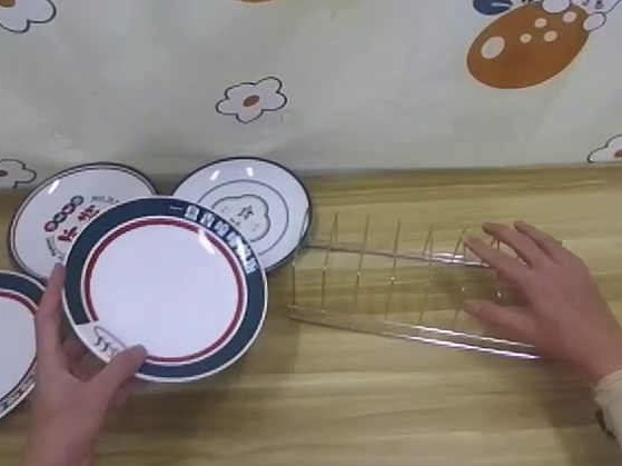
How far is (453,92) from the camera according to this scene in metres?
0.70

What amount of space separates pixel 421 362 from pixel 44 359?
0.39m

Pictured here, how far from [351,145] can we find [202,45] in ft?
0.87

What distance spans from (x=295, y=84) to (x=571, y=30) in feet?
1.03

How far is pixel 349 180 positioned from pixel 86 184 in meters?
0.37

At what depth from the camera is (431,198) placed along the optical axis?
0.80 metres

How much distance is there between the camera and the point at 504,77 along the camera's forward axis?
2.189ft

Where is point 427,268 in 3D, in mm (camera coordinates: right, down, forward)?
(147, 43, 736)

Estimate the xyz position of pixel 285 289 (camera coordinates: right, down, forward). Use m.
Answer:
(-0.032, 0.068, 0.727)

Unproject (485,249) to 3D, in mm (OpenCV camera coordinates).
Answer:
(189, 17, 629)

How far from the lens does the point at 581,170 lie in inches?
32.72

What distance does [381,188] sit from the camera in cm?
81.7

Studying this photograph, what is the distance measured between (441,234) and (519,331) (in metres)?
0.20

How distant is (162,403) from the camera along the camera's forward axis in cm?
65.0

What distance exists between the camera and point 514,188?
31.86 inches

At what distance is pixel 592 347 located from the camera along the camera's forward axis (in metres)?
0.55

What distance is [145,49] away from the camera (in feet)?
2.02
